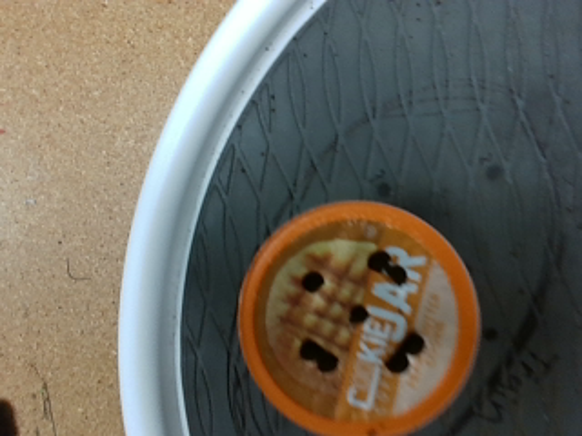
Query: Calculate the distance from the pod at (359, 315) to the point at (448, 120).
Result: 66 mm
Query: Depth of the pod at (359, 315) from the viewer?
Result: 121 mm
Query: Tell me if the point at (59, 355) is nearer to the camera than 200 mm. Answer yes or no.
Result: no
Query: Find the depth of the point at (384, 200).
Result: 159 mm
